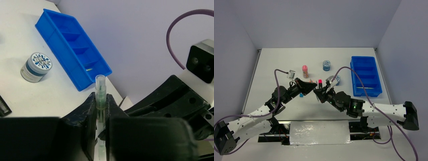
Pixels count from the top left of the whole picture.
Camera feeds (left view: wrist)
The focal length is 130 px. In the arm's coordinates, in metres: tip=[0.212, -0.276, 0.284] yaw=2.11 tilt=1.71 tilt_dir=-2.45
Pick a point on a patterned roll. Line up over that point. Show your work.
Patterned roll: pixel (35, 66)
Going straight down, the gripper lands at: (10, 160)
Offset right in the image ≈ -0.073 m (measured in the arm's xy plane; from this camera angle, the point appears right of the landing spot)
Offset up in the image ≈ 0.194 m
Image right, in the arm's axes = (cos(yaw), sin(yaw)) = (cos(2.11), sin(2.11)) = (-0.513, 0.858)
Image up, in the arm's axes = (-sin(yaw), cos(yaw)) = (-0.858, -0.513)
Move = offset right · image right + offset up · image up = -0.073 · (-0.513, 0.858) + 0.194 · (-0.858, -0.513) = (-0.129, -0.162) m
Goal = tip + move = (0.212, -0.276) + (-0.129, -0.162) = (0.083, -0.438) m
Distance to move = √((-0.129)² + (-0.162)²) = 0.207 m
Already lined up (within 0.02 m)? 0.207 ≥ 0.02, so no
